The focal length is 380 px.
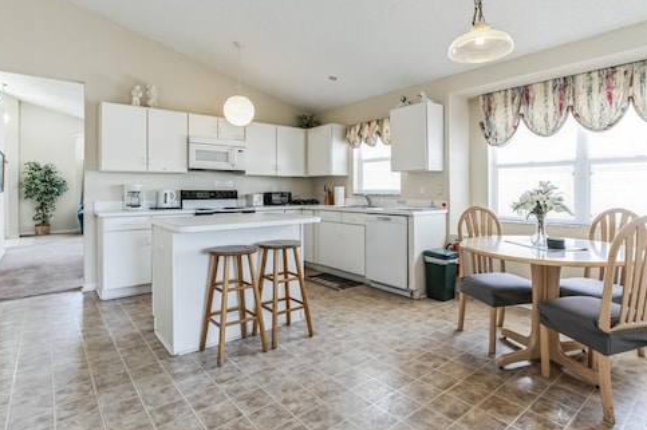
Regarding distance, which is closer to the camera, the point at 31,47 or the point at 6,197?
the point at 31,47

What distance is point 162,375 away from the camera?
2469 millimetres

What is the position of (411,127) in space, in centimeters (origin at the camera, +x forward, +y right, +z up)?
(420, 100, 99)

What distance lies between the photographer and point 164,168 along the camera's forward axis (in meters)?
4.64

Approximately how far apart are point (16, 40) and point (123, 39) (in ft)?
3.28

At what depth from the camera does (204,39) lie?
175 inches

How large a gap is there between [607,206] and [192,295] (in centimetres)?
354

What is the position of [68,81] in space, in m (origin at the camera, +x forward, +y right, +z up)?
(4.31, -2.80, 1.50)

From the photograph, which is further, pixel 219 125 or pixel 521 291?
pixel 219 125

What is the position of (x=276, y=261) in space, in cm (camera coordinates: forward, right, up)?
(290, -34, -34)

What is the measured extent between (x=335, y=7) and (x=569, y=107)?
235 centimetres

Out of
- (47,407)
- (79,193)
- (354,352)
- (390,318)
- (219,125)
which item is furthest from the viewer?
(79,193)

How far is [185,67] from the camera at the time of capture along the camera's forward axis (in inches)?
197

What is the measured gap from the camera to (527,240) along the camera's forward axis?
277cm

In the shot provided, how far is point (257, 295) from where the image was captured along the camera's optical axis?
272cm

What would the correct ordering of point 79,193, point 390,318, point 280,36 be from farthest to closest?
point 79,193 → point 280,36 → point 390,318

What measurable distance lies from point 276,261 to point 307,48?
8.29 feet

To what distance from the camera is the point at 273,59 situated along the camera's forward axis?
4583mm

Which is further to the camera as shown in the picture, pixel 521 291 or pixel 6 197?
pixel 6 197

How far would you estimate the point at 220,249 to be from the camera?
2738 millimetres

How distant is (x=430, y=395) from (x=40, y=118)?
414 inches

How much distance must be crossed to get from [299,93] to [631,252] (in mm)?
4524

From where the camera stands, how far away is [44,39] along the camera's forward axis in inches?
163
